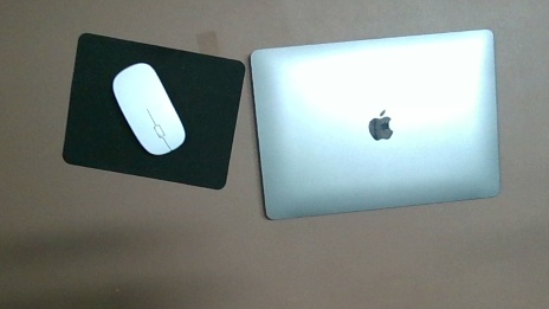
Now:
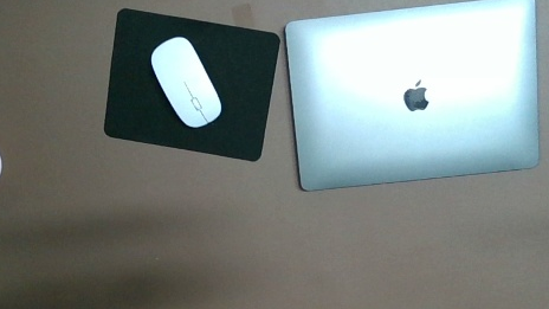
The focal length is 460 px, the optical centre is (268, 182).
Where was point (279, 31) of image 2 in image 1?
[245, 59]
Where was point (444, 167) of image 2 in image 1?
[408, 196]
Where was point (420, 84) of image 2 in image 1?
[384, 114]
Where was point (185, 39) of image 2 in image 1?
[148, 65]
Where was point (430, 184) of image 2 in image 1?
[395, 212]
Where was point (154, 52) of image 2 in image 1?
[116, 78]
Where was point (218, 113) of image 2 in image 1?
[181, 140]
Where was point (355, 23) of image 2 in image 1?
[320, 52]
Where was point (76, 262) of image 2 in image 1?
[30, 295]
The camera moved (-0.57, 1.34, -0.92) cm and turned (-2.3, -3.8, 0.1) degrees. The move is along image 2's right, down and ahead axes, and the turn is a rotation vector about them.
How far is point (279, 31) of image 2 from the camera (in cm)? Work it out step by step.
In image 1: (245, 59)
Lens distortion: small
Corrected for the turn = (245, 59) rotated by (2.3, 3.8, -0.1) degrees = (275, 39)
Disparity in y = 39 - 31 = 8 px, too small to triangulate
Depth ≈ 56.9 cm
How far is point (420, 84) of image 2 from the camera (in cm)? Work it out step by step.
In image 1: (384, 114)
Lens distortion: small
Corrected for the turn = (384, 114) rotated by (2.3, 3.8, -0.1) degrees = (418, 93)
Disparity in y = 93 - 84 = 9 px, too small to triangulate
Depth ≈ 56.8 cm
